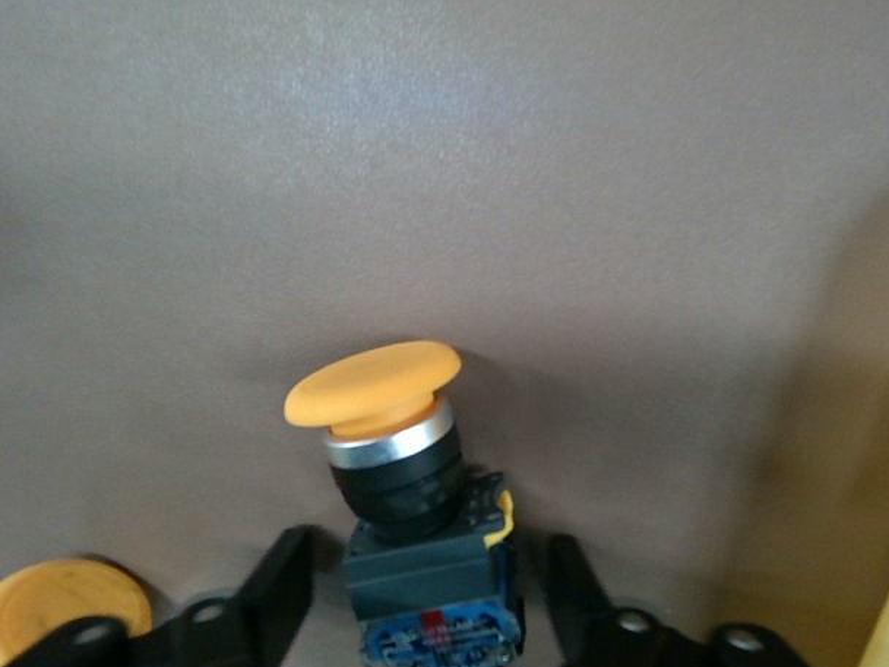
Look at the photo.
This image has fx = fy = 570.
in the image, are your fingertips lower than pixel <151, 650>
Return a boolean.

false

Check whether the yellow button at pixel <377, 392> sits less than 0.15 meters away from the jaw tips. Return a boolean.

true

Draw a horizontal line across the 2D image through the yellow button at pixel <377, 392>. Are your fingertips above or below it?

below

